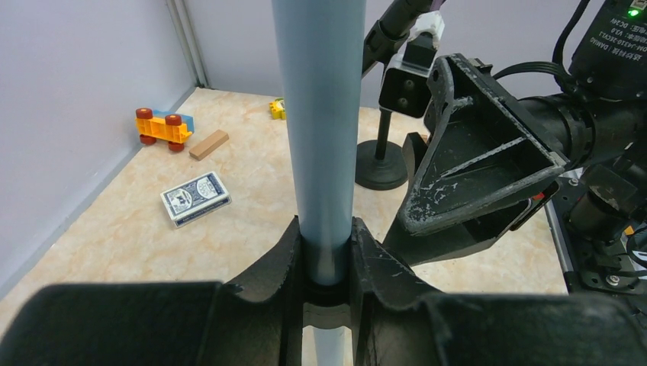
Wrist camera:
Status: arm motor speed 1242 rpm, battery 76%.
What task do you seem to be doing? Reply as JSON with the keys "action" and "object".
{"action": "holding", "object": "grey-blue pole"}
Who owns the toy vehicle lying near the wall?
I can't tell from the photo who owns the toy vehicle.
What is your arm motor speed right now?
My arm motor speed is 1242 rpm.
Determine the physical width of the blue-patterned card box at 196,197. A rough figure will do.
0.09 meters.
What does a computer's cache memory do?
Cache memory keeps frequently used data close to the processor so it can be reached quickly.
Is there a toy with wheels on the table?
Yes, there is a toy with wheels on the table.
